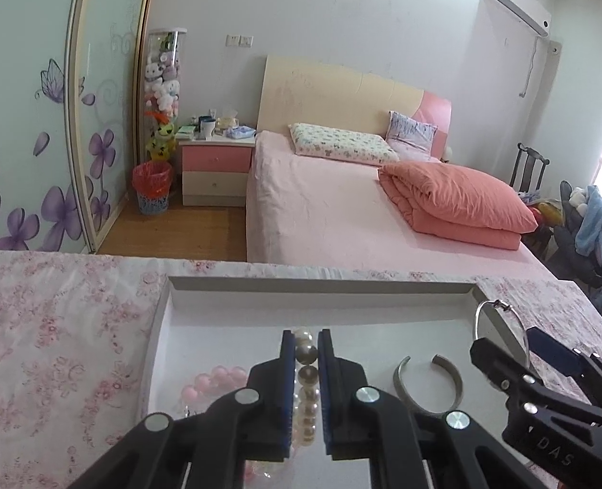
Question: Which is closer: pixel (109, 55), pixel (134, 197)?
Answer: Pixel (109, 55).

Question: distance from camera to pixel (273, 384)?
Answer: 8 cm.

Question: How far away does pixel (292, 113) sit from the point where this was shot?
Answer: 190 cm.

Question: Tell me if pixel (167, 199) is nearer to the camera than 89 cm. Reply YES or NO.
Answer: NO.

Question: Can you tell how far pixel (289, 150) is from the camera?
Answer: 169 cm.

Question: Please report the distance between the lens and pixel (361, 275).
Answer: 29 cm.

